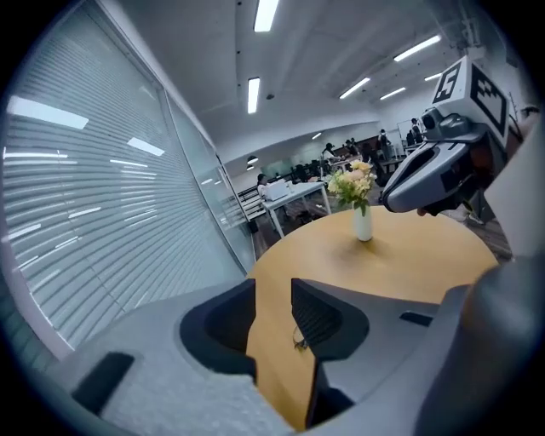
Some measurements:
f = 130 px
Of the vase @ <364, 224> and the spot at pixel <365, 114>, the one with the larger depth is the spot at pixel <365, 114>.
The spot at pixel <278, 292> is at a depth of 0.44 m.
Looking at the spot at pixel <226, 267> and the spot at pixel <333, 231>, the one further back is the spot at pixel <226, 267>.
